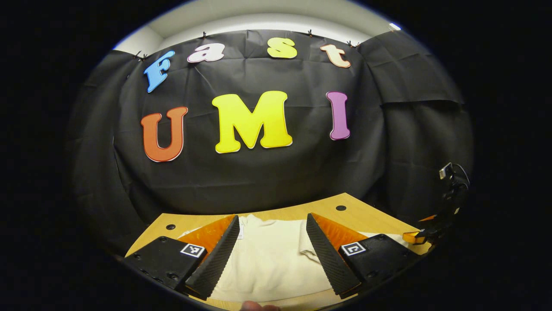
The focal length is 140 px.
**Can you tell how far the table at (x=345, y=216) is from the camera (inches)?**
about 19.8 in

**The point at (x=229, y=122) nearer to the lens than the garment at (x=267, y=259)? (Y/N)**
N

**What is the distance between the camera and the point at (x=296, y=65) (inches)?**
about 23.4 in

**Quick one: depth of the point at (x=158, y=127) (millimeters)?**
about 503 mm

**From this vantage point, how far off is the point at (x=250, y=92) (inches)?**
about 22.6 in

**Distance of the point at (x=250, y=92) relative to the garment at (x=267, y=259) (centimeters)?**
about 73.8 cm

